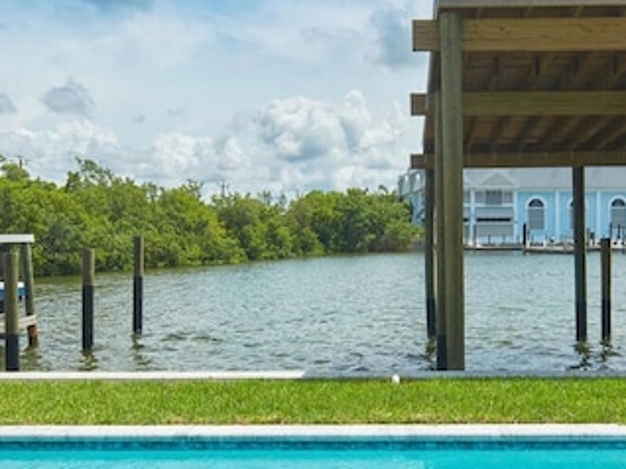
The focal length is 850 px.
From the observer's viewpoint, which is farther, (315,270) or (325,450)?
(315,270)

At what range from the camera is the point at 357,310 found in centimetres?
2509

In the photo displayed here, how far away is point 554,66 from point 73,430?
706 centimetres

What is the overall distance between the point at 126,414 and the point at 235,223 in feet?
240

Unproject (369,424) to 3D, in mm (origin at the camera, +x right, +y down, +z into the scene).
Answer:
(432, 1475, 6501)

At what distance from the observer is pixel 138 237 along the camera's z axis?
20.3 m

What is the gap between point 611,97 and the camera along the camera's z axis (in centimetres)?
1056

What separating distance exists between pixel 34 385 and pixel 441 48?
5.35 metres

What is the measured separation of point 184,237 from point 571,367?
180ft

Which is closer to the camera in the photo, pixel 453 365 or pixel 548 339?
pixel 453 365

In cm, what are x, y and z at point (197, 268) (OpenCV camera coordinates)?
(-765, 240, 5833)

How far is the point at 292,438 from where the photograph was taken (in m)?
6.23

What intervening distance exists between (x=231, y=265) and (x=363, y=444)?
2401 inches

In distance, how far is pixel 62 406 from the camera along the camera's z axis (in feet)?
25.1

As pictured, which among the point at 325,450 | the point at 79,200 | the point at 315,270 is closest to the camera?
the point at 325,450

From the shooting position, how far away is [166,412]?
7.19 metres

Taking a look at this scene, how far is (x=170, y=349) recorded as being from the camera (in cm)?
1707

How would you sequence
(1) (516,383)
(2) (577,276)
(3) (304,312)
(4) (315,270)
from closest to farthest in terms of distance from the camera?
(1) (516,383) < (2) (577,276) < (3) (304,312) < (4) (315,270)

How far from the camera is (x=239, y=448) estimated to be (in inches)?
247

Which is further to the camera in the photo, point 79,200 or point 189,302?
point 79,200

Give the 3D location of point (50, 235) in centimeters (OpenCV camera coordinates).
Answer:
(-1458, 18, 4964)

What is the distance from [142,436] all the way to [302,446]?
121 cm

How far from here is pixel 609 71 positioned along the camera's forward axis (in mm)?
10572
